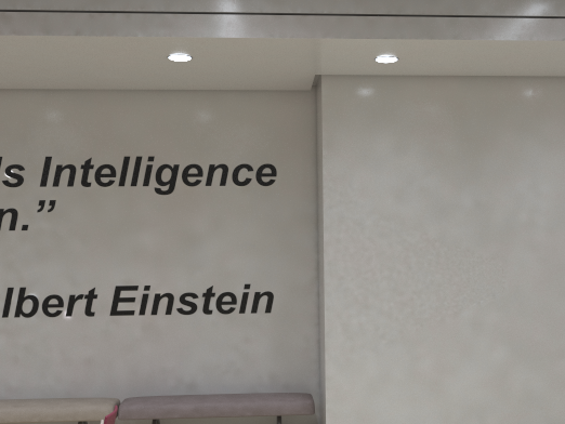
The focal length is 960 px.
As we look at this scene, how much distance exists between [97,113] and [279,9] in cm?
297

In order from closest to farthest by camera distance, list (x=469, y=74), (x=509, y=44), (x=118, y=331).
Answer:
(x=509, y=44), (x=469, y=74), (x=118, y=331)

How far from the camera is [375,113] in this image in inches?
345

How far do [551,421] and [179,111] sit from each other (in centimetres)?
465

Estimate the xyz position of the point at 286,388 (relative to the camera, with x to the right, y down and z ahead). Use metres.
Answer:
(0.04, 1.76, 9.50)

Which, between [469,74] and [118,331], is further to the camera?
[118,331]

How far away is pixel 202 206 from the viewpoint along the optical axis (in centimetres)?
955

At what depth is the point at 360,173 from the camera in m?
8.74

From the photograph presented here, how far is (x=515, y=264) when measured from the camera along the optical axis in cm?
874

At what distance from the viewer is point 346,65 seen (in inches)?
326

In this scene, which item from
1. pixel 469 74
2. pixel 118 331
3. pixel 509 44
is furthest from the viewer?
pixel 118 331

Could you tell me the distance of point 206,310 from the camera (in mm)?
9514

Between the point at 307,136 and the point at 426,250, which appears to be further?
the point at 307,136

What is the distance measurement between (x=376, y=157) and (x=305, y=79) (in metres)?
0.98

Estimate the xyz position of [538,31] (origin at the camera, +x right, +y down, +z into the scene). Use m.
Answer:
(1.94, -1.36, 7.27)

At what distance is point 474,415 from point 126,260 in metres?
3.68

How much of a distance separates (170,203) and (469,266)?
2980 mm

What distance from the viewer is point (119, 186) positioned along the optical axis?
9.55 metres

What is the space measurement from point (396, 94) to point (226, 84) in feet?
5.37

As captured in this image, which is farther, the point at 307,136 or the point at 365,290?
the point at 307,136

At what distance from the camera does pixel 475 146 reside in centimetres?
877

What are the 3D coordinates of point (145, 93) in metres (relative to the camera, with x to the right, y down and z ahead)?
(-1.32, -1.14, 9.58)

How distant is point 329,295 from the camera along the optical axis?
28.5 feet
